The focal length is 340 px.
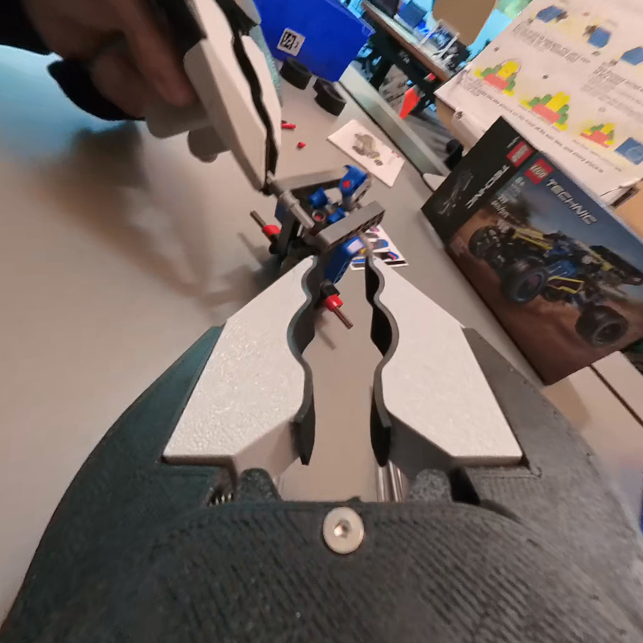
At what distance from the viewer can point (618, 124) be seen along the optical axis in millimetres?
372

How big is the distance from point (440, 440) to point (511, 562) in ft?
0.07

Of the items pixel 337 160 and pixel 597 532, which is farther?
pixel 337 160

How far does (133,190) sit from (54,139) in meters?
0.05

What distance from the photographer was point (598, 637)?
4.2 centimetres

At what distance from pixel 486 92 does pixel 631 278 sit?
0.33m

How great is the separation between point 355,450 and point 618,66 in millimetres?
555

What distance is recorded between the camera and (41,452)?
127 mm

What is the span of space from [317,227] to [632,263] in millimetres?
285

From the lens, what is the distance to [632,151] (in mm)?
364

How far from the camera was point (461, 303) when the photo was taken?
349mm

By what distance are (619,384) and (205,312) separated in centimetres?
53.8

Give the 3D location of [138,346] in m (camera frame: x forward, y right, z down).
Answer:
(0.163, -0.081, 0.010)

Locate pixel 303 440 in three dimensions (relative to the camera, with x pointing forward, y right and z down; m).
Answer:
(0.079, -0.003, 0.026)

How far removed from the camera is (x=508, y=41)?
43.7 cm

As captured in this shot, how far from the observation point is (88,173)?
0.20m

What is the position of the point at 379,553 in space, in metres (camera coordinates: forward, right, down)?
(0.050, 0.008, 0.032)

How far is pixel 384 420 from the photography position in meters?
0.07

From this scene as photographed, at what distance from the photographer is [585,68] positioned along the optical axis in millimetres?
392

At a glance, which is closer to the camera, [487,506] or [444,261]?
[487,506]
